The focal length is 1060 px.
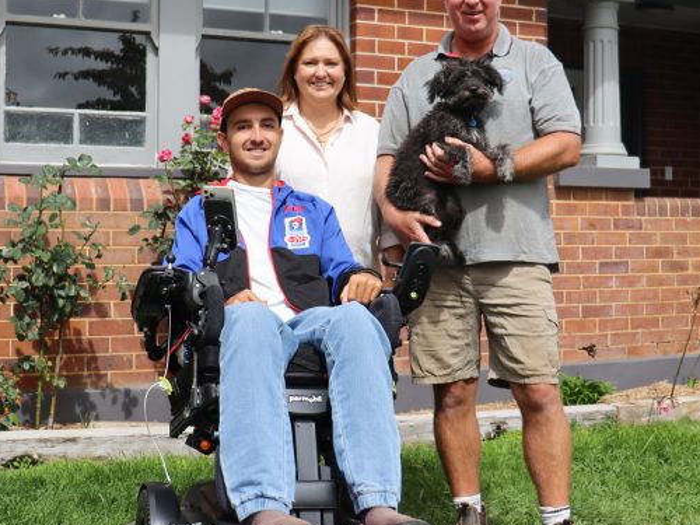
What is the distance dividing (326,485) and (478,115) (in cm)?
142

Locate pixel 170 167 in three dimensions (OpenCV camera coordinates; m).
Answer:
(-1.02, -0.54, 6.02)

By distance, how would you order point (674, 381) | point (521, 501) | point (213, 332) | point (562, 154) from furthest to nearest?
1. point (674, 381)
2. point (521, 501)
3. point (562, 154)
4. point (213, 332)

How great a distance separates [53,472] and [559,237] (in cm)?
375

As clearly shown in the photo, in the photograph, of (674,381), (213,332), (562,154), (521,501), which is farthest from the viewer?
(674,381)

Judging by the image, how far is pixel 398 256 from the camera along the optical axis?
3.74m

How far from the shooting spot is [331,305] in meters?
3.33

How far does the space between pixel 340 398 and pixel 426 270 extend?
1.67ft

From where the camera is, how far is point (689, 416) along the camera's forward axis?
661 cm

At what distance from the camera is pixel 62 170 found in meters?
5.76

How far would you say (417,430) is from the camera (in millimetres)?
5789

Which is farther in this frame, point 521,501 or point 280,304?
point 521,501

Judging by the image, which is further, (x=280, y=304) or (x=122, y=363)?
(x=122, y=363)

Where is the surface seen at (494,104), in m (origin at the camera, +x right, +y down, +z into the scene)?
(0.50, -0.55, 3.64)

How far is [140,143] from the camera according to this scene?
6364mm

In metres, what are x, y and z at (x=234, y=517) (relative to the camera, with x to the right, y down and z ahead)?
(-0.31, 0.69, 2.88)

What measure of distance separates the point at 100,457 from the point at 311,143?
8.09 feet

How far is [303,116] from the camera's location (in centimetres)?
370

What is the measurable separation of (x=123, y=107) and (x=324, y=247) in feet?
11.0

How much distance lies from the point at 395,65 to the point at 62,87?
207 cm

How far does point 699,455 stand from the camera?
529 cm

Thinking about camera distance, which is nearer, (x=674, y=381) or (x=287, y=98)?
(x=287, y=98)

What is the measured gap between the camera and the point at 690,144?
1105 cm
